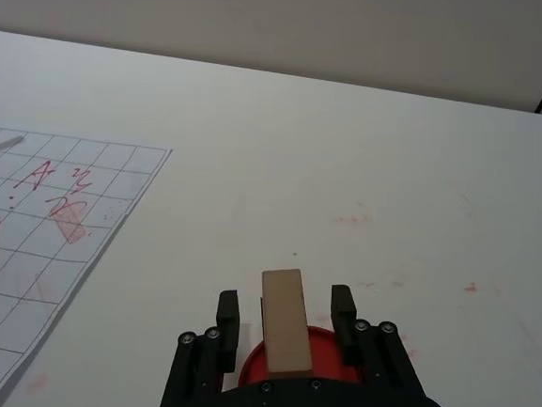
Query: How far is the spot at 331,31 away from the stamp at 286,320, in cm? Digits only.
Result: 29.8
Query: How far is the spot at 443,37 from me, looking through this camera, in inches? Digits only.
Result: 12.9
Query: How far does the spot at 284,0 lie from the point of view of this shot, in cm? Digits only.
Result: 34.4
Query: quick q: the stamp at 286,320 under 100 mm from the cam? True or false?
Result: False
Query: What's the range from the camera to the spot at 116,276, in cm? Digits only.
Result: 21.5
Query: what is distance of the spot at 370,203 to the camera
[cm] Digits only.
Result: 26.2
